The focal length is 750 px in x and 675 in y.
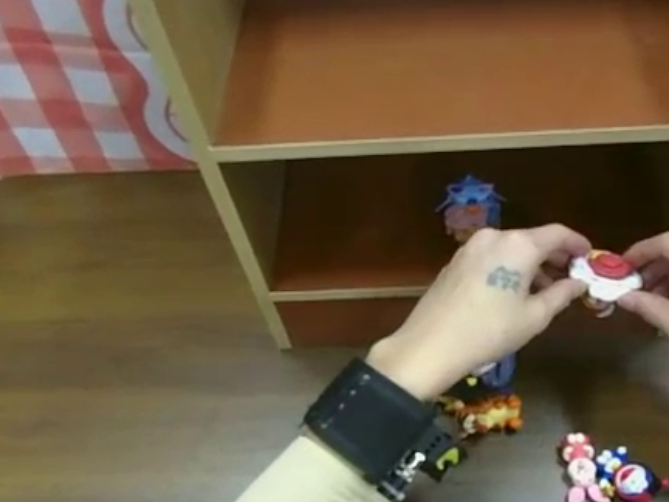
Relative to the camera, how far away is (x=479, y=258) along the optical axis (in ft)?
1.43

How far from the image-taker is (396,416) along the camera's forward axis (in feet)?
1.27

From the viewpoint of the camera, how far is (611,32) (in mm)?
477

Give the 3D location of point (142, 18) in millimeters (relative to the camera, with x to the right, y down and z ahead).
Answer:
(-89, -119, 383)

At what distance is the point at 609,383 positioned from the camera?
1.858ft

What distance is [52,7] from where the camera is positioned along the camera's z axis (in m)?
0.65

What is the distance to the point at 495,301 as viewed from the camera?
0.42 m

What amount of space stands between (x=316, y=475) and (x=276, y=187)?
11.30 inches

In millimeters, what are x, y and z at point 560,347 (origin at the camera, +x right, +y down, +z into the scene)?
(185, 87, 598)

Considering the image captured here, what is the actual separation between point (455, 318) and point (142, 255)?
1.364 ft

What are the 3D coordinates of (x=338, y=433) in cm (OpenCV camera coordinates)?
(0.2, 10.7, 39.0)

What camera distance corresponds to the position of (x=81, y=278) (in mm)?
725

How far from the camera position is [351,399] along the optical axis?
0.40 m

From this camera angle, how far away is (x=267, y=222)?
60.9cm
